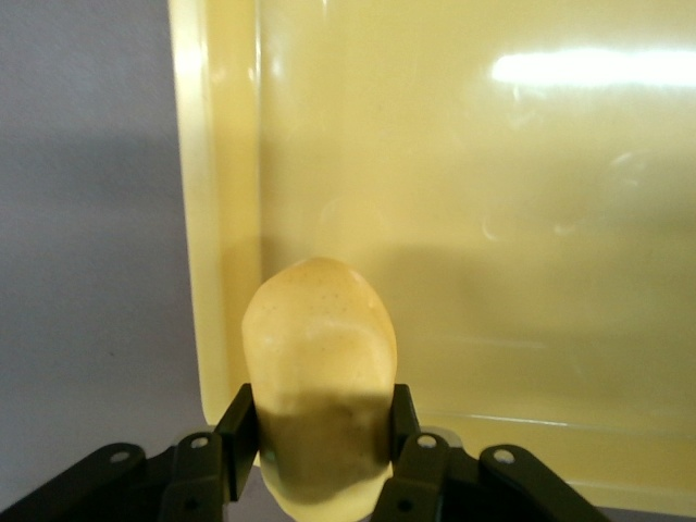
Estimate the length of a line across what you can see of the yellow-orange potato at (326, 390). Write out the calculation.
True size: about 4.7 cm
Edges: (255, 401), (394, 381)
Size in the image = sqrt((394 - 255)^2 + (401 - 381)^2) = 140 px
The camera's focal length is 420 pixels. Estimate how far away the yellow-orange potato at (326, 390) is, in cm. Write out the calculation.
Distance from the camera = focal length * true size / size in the image = 420 * 4.7 / 140 = 14.1 cm
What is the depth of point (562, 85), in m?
0.184
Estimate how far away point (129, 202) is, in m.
0.222
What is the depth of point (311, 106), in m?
0.199
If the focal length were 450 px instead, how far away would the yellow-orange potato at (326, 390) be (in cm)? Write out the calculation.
Distance from the camera = focal length * true size / size in the image = 450 * 4.7 / 140 = 15.1 cm
